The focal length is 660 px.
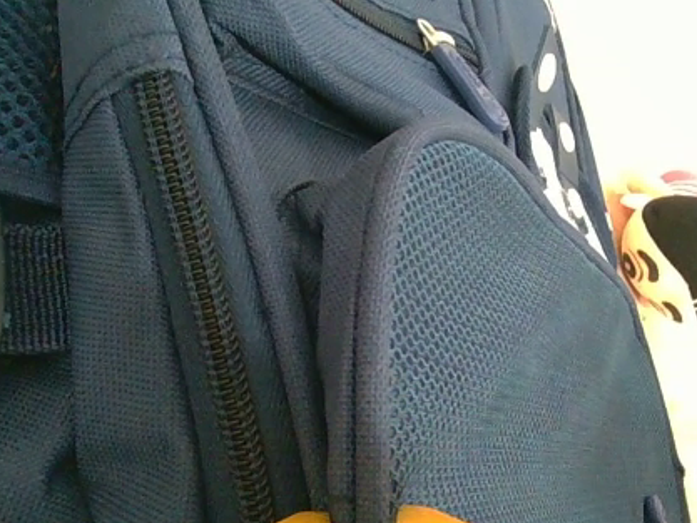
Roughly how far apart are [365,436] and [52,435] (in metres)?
0.058

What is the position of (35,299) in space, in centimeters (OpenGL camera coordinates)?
(-5.2, -0.6, -11.0)

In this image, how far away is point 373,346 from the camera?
0.298ft

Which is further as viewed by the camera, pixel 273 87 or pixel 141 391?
pixel 273 87

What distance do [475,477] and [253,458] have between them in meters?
0.043

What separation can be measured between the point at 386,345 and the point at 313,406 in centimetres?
1.7

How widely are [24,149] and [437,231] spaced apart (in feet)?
0.237

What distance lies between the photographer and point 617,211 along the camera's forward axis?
0.576 m

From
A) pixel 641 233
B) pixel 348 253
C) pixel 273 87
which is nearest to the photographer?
pixel 348 253

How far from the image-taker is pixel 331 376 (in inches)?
3.65

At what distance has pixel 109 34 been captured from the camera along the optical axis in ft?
0.370

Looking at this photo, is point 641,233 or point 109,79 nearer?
point 109,79

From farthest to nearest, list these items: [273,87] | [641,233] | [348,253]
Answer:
[641,233] → [273,87] → [348,253]

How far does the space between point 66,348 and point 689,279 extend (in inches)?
20.51

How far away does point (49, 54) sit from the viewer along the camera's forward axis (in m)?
0.120

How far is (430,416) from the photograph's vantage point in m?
0.106

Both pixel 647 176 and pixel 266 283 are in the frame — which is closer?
pixel 266 283

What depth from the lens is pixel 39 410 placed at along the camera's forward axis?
0.110 meters

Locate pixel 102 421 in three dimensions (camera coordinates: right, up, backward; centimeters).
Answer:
(-4.1, -2.7, -10.7)

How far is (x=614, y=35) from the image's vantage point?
652mm

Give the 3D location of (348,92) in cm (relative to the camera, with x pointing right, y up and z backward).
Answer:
(0.0, 4.0, -15.8)

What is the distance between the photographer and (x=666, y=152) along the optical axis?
792mm

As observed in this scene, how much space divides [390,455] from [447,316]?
1.20 inches
